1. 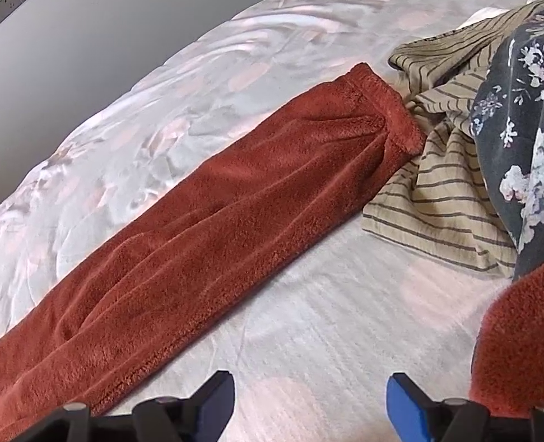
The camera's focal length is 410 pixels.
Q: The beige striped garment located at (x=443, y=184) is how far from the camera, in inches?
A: 10.2 in.
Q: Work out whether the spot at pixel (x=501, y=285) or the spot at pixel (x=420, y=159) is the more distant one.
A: The spot at pixel (x=420, y=159).
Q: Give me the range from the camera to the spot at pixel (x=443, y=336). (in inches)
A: 8.9 in.
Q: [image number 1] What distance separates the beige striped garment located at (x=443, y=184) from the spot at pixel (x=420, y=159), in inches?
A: 1.7 in.
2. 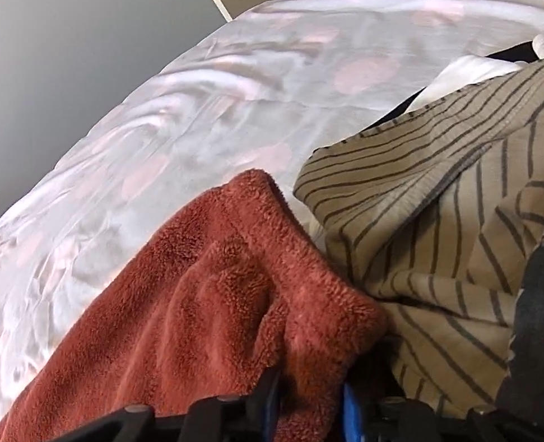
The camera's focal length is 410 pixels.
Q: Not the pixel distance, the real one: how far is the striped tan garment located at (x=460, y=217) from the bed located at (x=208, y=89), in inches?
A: 19.5 in.
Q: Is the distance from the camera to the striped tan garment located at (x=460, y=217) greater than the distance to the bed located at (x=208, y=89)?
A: Nope.
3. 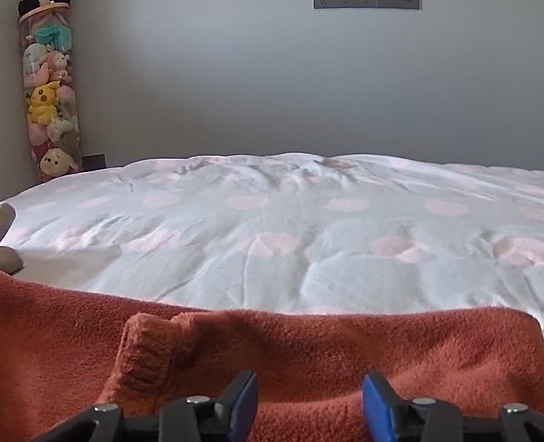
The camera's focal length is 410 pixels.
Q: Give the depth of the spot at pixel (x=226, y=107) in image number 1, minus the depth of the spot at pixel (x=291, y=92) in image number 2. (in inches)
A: 6.0 in.
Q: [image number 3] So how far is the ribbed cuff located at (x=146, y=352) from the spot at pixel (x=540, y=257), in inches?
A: 16.3 in.
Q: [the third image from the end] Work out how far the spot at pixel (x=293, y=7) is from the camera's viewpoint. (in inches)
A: 32.2 in.
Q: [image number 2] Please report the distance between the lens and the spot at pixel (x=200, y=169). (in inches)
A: 16.0 in.
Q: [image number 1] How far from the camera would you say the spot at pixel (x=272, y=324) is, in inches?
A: 11.6 in.
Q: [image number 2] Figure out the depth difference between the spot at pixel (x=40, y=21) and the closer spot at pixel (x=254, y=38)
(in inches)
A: 23.9 in.
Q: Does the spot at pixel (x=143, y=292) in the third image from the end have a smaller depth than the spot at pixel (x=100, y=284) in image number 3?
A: Yep.
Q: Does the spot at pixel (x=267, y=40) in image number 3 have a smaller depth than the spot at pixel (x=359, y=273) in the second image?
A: Nope.
